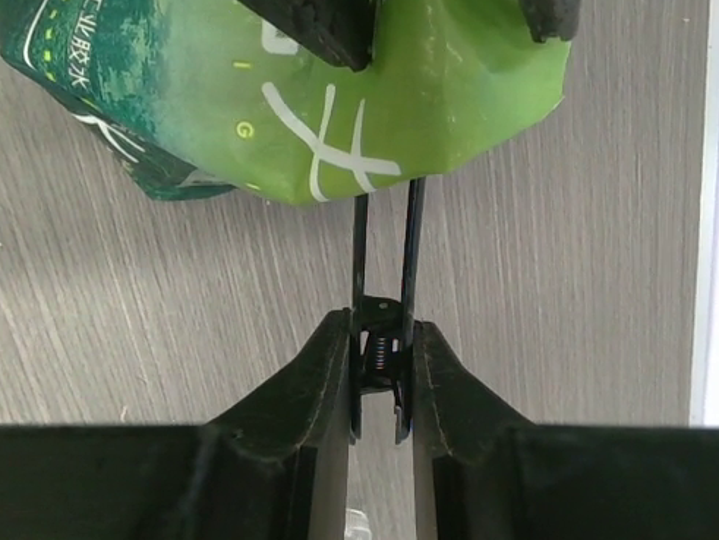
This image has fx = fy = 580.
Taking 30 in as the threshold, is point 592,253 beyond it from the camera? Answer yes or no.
no

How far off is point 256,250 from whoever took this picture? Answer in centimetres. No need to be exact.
29 cm

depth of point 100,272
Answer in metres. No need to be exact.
0.27 m

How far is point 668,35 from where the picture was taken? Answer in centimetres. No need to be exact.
34 cm

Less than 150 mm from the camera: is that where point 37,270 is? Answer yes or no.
no

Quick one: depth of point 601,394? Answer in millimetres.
394 mm

